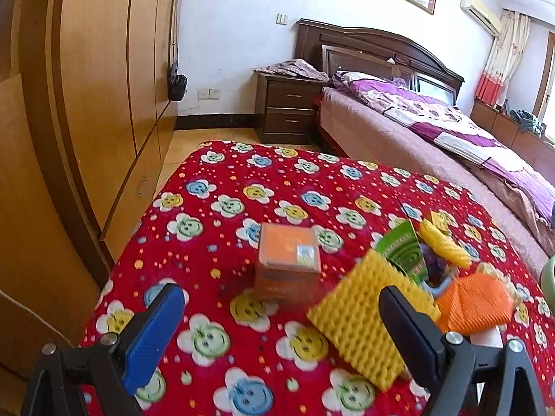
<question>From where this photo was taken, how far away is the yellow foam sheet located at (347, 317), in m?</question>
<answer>It's roughly 0.166 meters from the lens.</answer>
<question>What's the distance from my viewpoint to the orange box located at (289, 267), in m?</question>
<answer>0.165 meters.</answer>
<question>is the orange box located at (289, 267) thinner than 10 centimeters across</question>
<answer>Yes</answer>
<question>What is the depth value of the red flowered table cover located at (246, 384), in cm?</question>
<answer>The camera is 14.0 centimeters from the red flowered table cover located at (246, 384).</answer>
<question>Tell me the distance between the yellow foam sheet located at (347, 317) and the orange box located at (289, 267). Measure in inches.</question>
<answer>My estimate is 2.2 inches.</answer>
